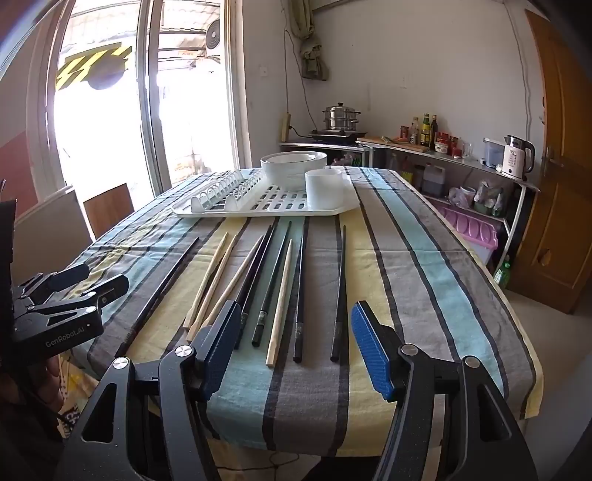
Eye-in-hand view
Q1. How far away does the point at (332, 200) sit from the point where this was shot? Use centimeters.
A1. 39.3 cm

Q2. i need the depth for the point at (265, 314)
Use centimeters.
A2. 21.4 cm

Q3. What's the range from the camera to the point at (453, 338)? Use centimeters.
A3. 16.8 cm

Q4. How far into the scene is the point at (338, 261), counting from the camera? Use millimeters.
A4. 288 mm

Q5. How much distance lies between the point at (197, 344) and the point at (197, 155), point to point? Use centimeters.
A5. 385.9 cm

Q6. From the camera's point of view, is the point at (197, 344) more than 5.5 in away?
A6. no

